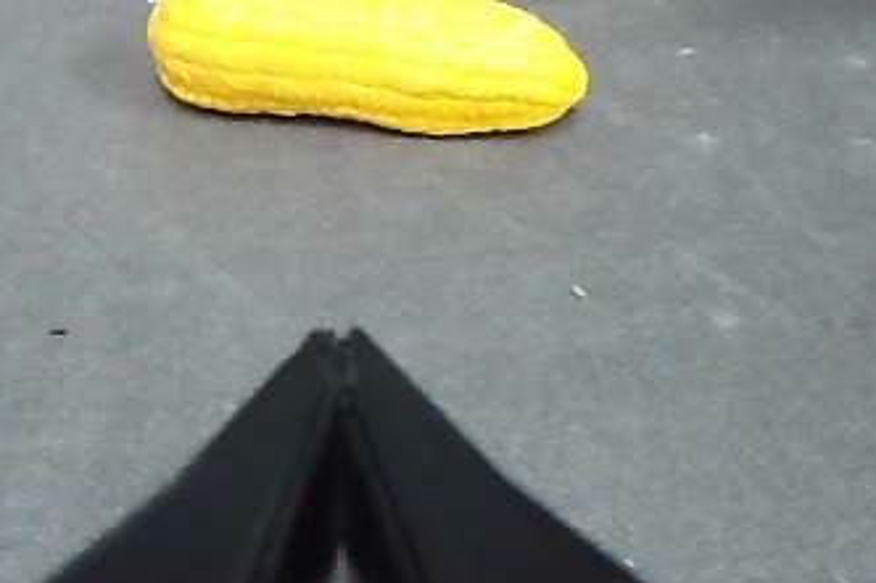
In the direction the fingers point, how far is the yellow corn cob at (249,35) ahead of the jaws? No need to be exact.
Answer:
0.24 meters.
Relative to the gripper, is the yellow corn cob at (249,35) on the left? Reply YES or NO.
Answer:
YES.
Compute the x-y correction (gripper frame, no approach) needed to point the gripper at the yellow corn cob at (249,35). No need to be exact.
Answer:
Left 0.03 meters, then down 0.03 meters.
